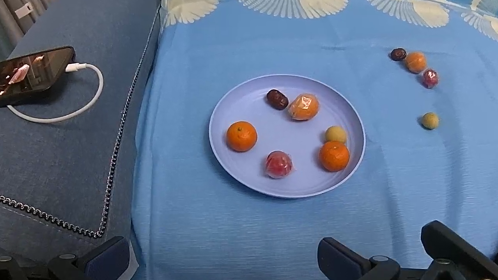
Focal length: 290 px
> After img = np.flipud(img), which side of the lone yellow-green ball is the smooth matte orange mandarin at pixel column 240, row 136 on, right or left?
Left.
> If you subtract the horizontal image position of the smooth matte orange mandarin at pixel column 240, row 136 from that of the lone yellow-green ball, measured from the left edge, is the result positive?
Yes.
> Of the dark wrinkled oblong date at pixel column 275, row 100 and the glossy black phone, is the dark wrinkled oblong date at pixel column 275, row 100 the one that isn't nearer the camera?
Yes.
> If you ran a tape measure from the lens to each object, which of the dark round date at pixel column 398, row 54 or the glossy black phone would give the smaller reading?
The glossy black phone.
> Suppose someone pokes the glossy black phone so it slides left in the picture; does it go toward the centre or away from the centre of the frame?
Away from the centre.
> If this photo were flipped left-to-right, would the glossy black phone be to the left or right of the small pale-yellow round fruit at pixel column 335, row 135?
Right.
